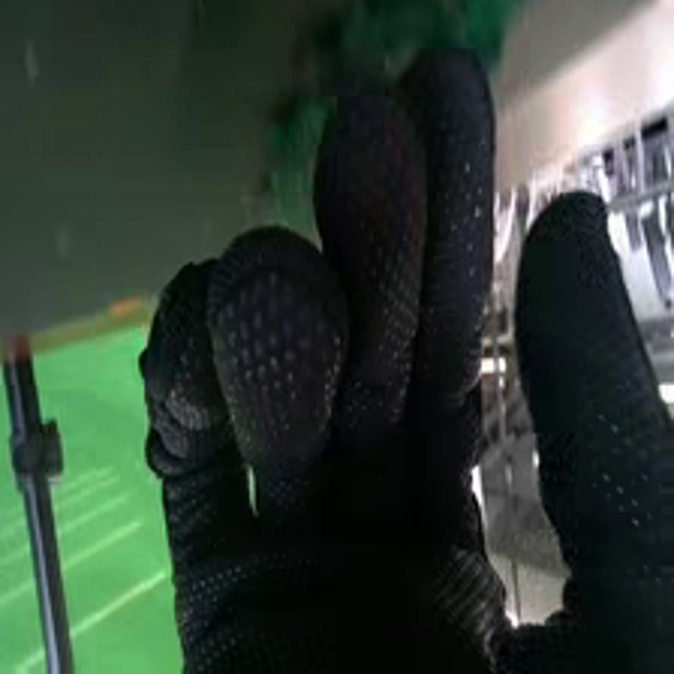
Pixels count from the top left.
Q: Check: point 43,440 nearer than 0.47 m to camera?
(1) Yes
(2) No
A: 1
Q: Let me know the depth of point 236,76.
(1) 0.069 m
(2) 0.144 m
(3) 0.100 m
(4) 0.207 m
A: 3
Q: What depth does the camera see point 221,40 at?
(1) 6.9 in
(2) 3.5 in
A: 2
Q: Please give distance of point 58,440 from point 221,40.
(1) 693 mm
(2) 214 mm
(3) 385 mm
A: 3
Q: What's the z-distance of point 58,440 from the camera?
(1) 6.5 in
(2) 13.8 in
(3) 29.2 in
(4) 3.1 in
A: 2
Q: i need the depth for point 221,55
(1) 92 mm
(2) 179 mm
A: 1
